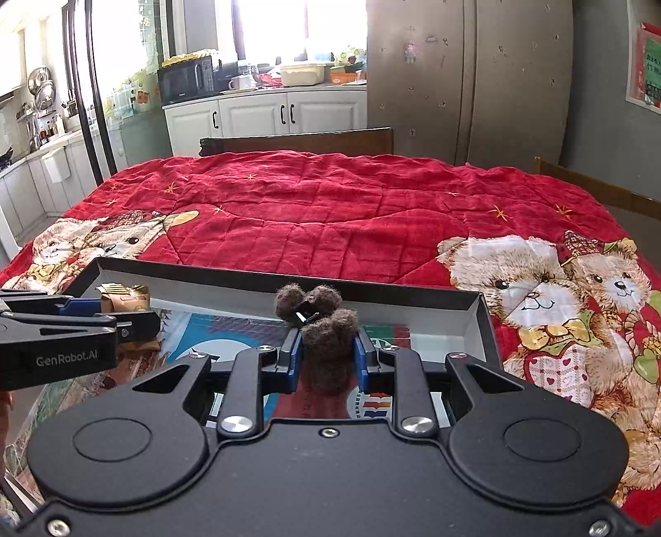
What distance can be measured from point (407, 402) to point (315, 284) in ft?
0.444

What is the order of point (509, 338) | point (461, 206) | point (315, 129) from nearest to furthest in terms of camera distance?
point (509, 338) < point (461, 206) < point (315, 129)

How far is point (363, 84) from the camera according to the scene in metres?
1.420

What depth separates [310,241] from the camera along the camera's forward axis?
29.7 centimetres

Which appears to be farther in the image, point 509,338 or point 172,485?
point 509,338

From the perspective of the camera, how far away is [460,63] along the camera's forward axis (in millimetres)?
958

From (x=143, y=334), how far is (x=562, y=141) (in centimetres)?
154.8

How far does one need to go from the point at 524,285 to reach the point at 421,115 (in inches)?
43.49

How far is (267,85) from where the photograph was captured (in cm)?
161.9

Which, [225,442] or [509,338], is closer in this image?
[225,442]

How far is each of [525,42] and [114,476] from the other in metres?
1.463

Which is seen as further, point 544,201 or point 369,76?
point 369,76

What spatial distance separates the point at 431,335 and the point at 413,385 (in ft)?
0.415

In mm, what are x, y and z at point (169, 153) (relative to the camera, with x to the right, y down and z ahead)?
(-1176, -788, 1962)

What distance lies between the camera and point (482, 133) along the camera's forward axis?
109.9cm

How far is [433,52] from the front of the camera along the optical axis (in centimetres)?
95.9

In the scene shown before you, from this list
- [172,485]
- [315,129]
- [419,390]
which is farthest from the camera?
[315,129]

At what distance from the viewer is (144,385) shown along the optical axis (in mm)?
65

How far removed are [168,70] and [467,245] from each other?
2.127 meters

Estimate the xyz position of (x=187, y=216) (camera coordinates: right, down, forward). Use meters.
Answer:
(-0.179, -0.055, 0.361)

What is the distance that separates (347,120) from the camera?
1535 millimetres

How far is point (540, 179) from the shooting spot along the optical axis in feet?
1.372

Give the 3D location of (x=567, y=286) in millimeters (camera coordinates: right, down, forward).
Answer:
(225, 25, 226)
